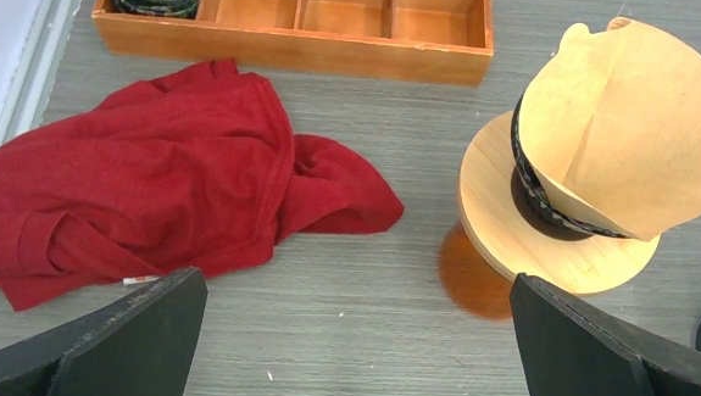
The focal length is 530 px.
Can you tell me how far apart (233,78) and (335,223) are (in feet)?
0.515

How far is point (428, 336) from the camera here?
1.311ft

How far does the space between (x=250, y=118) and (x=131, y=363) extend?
13.49 inches

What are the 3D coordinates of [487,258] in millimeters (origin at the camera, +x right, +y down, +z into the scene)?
(76, 34, 290)

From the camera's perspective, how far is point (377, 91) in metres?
0.493

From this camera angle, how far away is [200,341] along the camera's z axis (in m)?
0.390

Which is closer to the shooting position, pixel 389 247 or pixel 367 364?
pixel 367 364

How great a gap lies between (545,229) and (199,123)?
268 millimetres

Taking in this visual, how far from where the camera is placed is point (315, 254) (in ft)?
1.388

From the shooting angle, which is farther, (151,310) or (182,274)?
(182,274)

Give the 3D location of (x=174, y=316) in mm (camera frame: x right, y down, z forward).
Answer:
(-42, 28, 126)

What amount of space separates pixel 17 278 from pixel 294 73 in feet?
0.918

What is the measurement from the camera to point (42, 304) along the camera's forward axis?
1.299 feet

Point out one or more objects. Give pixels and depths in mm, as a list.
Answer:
- dripper (550, 208): 246 mm
- brown paper coffee filter (632, 139): 274 mm
- orange compartment tray (299, 42): 463 mm
- red cloth (127, 195): 371 mm

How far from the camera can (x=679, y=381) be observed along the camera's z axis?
0.070 metres

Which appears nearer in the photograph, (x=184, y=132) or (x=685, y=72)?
(x=685, y=72)

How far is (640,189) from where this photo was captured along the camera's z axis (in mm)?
264

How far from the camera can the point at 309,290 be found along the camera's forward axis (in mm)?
410
